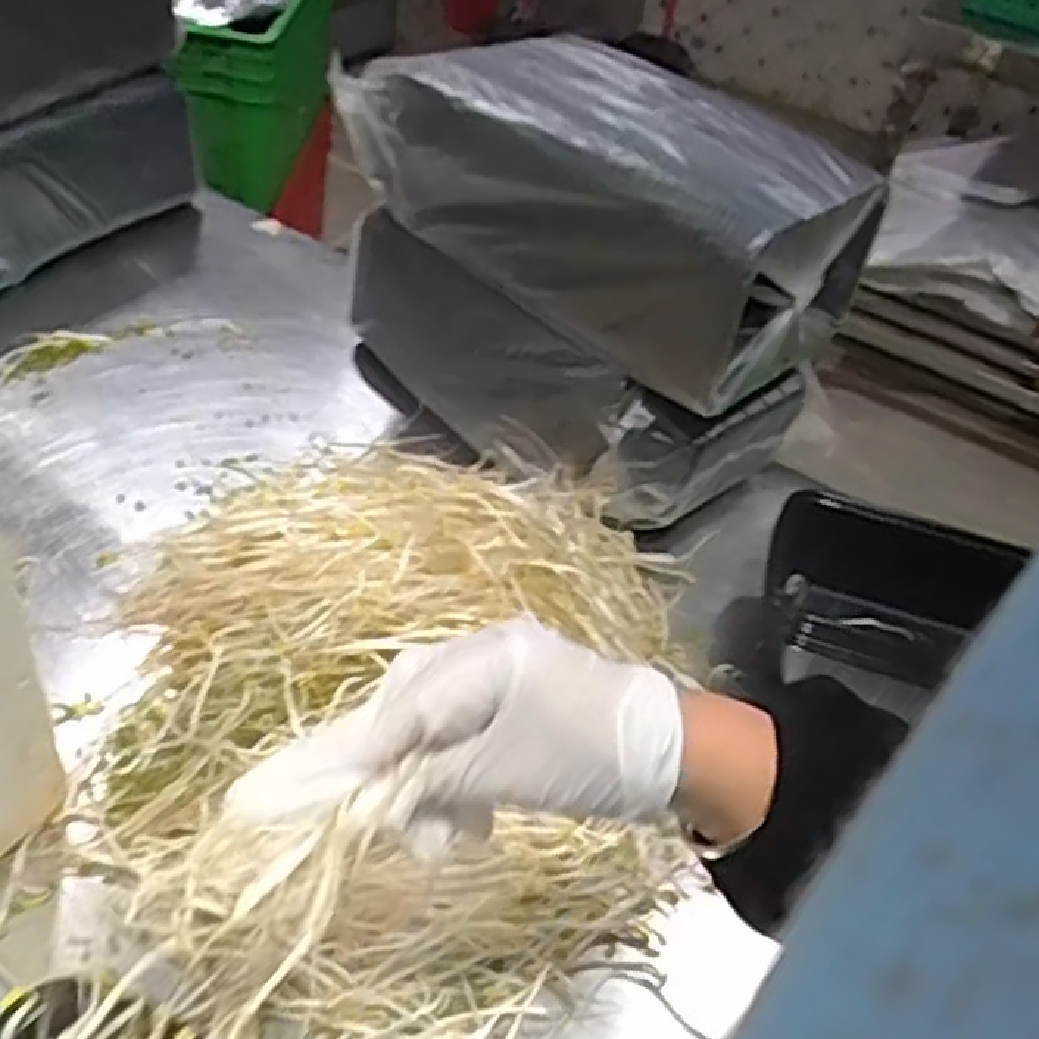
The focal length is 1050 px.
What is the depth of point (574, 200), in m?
0.649
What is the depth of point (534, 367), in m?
0.737
